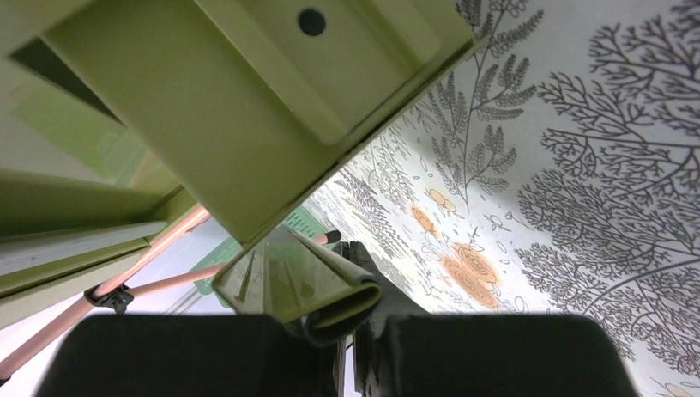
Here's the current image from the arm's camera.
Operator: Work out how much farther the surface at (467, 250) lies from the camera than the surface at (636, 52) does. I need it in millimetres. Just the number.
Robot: 135
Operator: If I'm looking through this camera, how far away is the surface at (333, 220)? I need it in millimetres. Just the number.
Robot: 552
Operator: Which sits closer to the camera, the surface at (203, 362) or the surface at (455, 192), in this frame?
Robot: surface at (203, 362)
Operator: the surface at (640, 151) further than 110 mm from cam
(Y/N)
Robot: N
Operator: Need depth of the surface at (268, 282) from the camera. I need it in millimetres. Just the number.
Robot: 87
